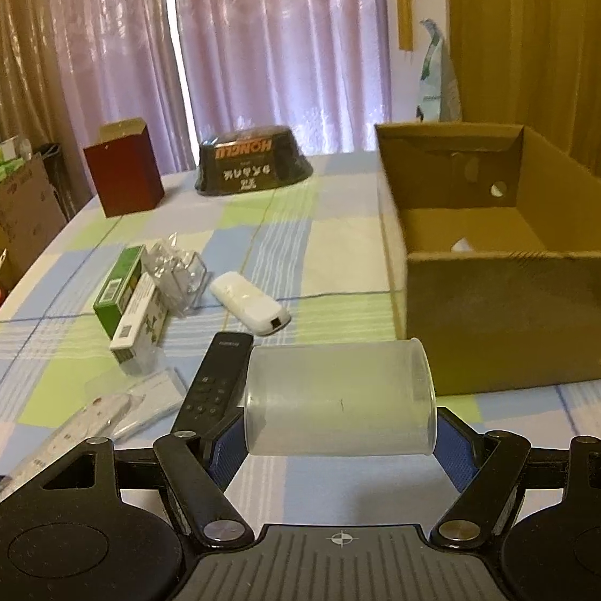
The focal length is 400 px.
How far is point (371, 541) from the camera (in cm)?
5.7
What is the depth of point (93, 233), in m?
0.60
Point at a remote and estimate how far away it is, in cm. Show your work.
Location: (242, 297)
Opposite edges: (236, 317), (260, 290)
Size in the image = √((260 − 236)² + (317 − 290)²) = 36 px
True size ≈ 3.7 cm
Depth = focal length × true size ÷ size in the image = 400 × 3.7 ÷ 36 = 41.1 cm
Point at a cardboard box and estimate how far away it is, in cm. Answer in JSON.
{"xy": [114, 297], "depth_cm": 35.8}
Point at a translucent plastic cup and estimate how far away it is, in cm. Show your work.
Location: (364, 398)
Opposite edges: (245, 402), (434, 396)
Size in the image = √((434 − 245)² + (402 − 396)²) = 189 px
True size ≈ 6.3 cm
Depth = focal length × true size ÷ size in the image = 400 × 6.3 ÷ 189 = 13.3 cm
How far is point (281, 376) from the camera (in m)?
0.14
